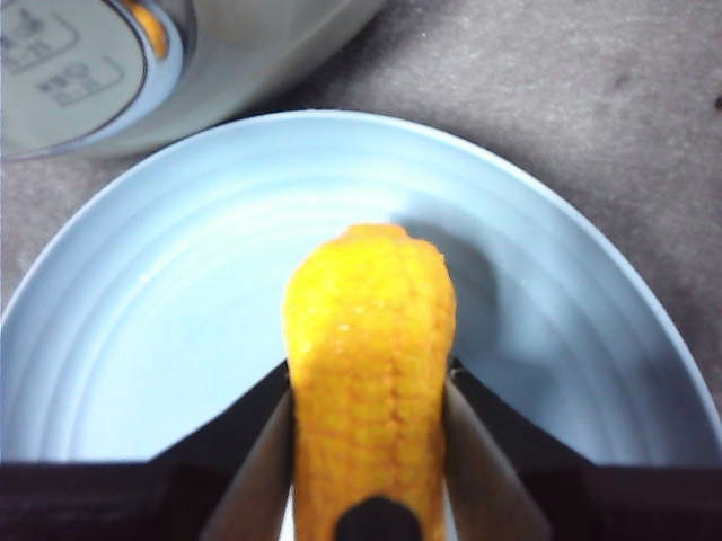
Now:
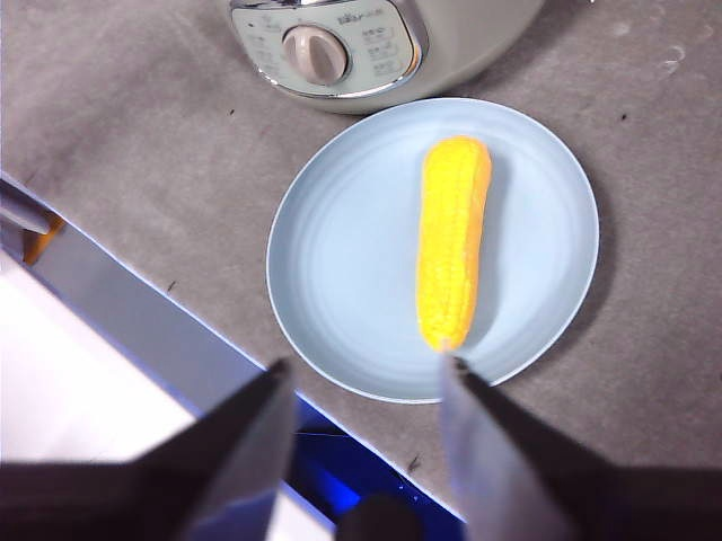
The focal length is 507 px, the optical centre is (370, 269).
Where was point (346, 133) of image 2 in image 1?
[84, 225]
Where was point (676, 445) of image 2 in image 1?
out of view
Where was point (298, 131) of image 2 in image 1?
[23, 200]
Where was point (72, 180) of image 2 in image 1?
out of view
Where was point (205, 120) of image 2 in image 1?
out of view
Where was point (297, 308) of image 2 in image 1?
out of view
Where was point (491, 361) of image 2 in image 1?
out of view
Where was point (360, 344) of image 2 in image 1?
out of view
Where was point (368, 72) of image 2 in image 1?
[32, 109]
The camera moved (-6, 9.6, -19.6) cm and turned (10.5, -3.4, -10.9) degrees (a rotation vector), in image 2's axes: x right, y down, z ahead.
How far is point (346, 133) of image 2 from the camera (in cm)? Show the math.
Match in image 1: (84, 225)
Lens distortion: small
Without the rotation = (84, 225) rotated by (-10.5, 3.4, 10.9) degrees = (129, 269)
Parallax in x = 129 - 346 = -217 px
Pixels from centre = 129 - 370 = -241 px
Depth = (focal length * move right - pixels from centre * move ahead) / parallax = (507 * (-6) - (-241) * (-19.6)) / (-217) = (-3042 - 4723.6) / (-217) = -7765.6 / (-217) = 35.8 cm
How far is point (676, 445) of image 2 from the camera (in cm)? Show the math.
Match in image 1: out of view, so can't triangulate
Depth: about 24.6 cm
